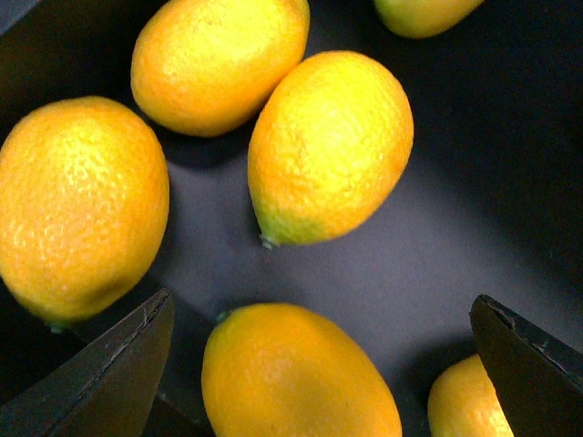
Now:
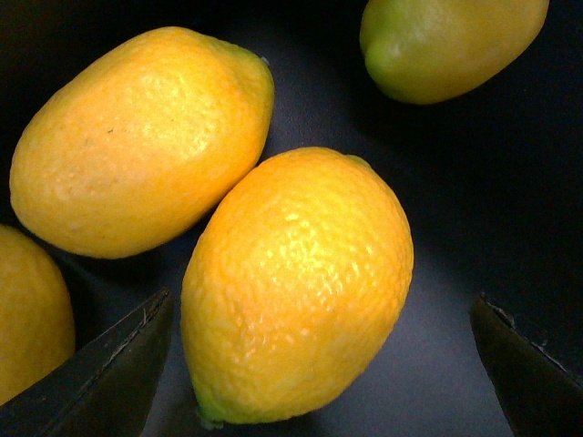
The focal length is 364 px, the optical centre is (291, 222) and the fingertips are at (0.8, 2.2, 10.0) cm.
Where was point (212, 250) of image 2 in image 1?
[277, 106]
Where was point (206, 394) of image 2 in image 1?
[270, 211]
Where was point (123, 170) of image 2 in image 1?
[217, 49]
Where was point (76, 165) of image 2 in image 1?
[186, 45]
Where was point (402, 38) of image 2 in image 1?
out of view
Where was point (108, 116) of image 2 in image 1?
[208, 12]
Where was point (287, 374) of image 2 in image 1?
[331, 183]
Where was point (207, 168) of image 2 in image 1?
[270, 56]
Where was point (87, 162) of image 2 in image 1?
[194, 43]
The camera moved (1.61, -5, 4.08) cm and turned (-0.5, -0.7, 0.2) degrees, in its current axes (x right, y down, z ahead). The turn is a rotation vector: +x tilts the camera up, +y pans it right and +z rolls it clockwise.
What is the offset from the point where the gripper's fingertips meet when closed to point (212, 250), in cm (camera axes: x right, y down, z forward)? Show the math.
Match in image 1: (277, 106)
Lens distortion: small
Corrected for the turn = (277, 106) rotated by (0.5, 0.7, -0.2) degrees = (281, 103)
Shift in y = 103 − 250 = -147 px
Pixels from centre = 103 − 222 = -119 px
Depth = (focal length × move down − pixels from centre × move ahead) / shift = (364 × (-5) − (-119) × 4.08) / (-147) = (-1820 − (-485.52)) / (-147) = -1334.48 / (-147) = 9.1 cm
Right of the camera = (x − centre x) × depth / focal length = (212 − 291) × 9.1 / 364 = -2.0 cm
Down from the camera = (y − centre y) × depth / focal length = (250 − 222) × 9.1 / 364 = 0.7 cm
From the fingertips = (right, down, depth) − fingertips = (-2.0, 0.7, 9.1) − (0.8, 2.2, 10.0) = (-2.8, -1.5, -0.9) cm
Would closing now pinch that exact spot? maybe
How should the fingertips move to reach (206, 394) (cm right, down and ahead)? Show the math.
Match in image 1: (270, 211)
Lens distortion: small
Corrected for the turn = (270, 211) rotated by (0.5, 0.7, -0.2) degrees = (274, 208)
Shift in y = 208 − 394 = -186 px
Pixels from centre = 208 − 222 = -14 px
Depth = (focal length × move down − pixels from centre × move ahead) / shift = (364 × (-5) − (-14) × 4.08) / (-186) = (-1820 − (-57.12)) / (-186) = -1762.88 / (-186) = 9.5 cm
Right of the camera = (x − centre x) × depth / focal length = (206 − 291) × 9.5 / 364 = -2.2 cm
Down from the camera = (y − centre y) × depth / focal length = (394 − 222) × 9.5 / 364 = 4.5 cm
From the fingertips = (right, down, depth) − fingertips = (-2.2, 4.5, 9.5) − (0.8, 2.2, 10.0) = (-3.0, 2.3, -0.5) cm
Would closing now pinch that exact spot? maybe
